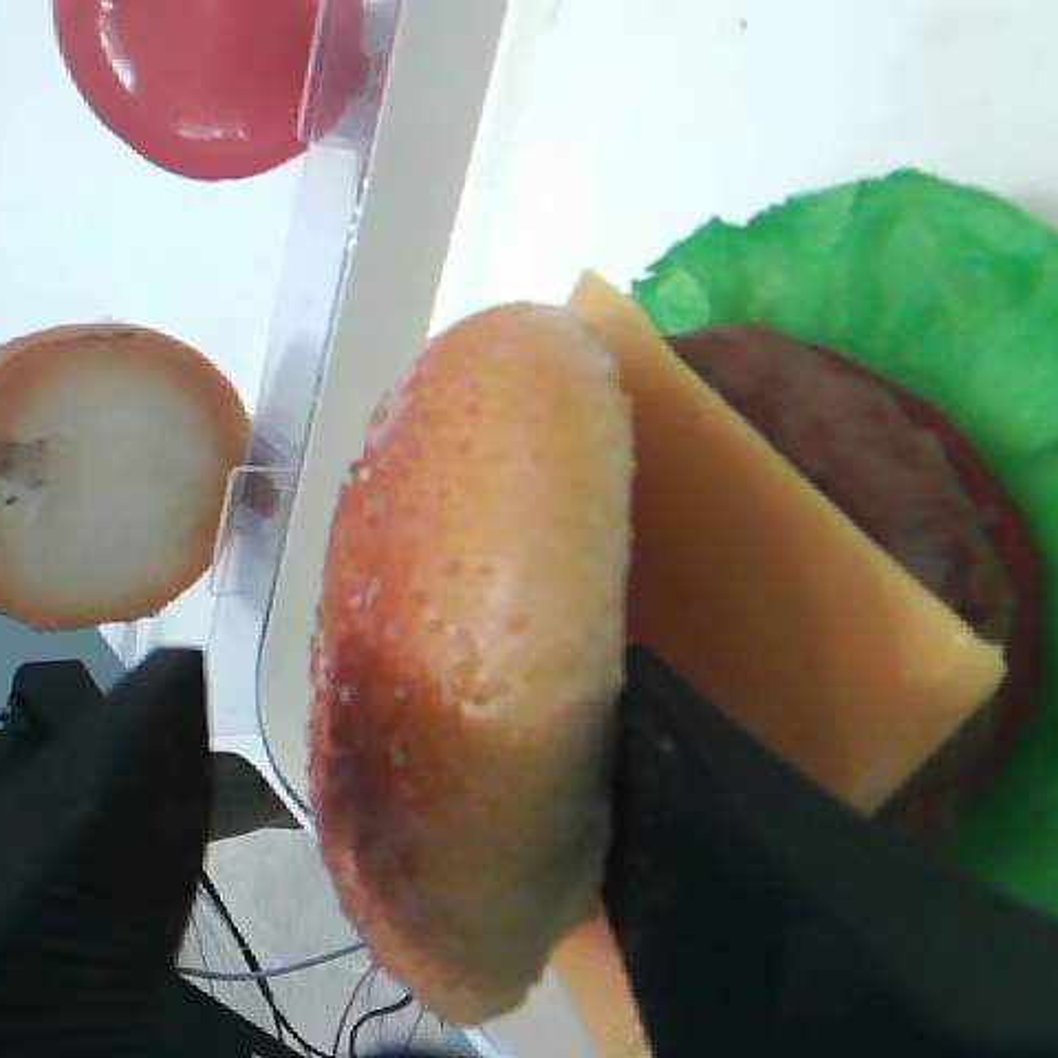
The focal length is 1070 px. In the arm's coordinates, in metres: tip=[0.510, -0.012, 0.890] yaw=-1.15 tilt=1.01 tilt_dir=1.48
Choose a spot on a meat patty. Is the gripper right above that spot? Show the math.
Meat patty: pixel (843, 428)
Where the gripper would land: (397, 715)
Gap right in the picture: about 0.024 m
Gap up in the picture: about 0.034 m
Picture right, in the arm's axes = (cos(yaw), sin(yaw)) = (cos(-1.15), sin(-1.15)) = (0.408, -0.913)
Picture up, in the arm's axes = (-sin(yaw), cos(yaw)) = (0.913, 0.408)
Move = gap right * picture right + gap up * picture up = 0.024 * (0.408, -0.913) + 0.034 * (0.913, 0.408) = (0.041, -0.008) m
Target = tip + move = (0.510, -0.012) + (0.041, -0.008) = (0.551, -0.020) m
Distance to move = sqrt(0.041^2 + (-0.008)^2) = 0.042 m
Lined up (within 0.02 m)? 0.042 >= 0.02, so no
